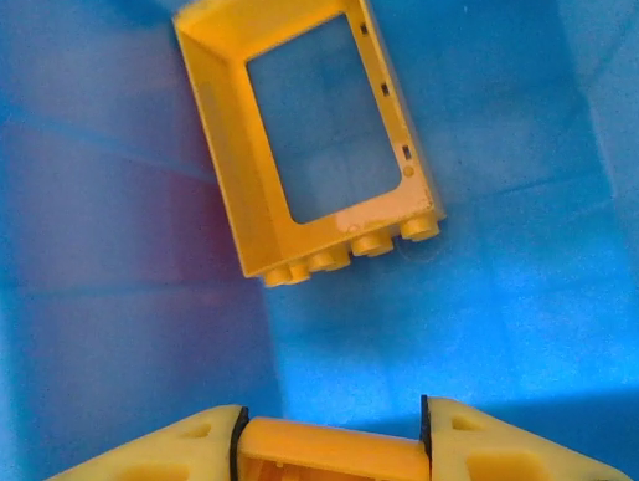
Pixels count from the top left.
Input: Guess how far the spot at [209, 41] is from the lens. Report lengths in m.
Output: 0.175 metres
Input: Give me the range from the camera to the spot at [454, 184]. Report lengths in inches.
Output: 6.6 inches
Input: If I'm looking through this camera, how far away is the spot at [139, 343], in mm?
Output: 118 millimetres
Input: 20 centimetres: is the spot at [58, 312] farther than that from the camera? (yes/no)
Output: no
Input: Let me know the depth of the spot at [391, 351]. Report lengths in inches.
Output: 6.8 inches
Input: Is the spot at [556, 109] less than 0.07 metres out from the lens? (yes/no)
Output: no
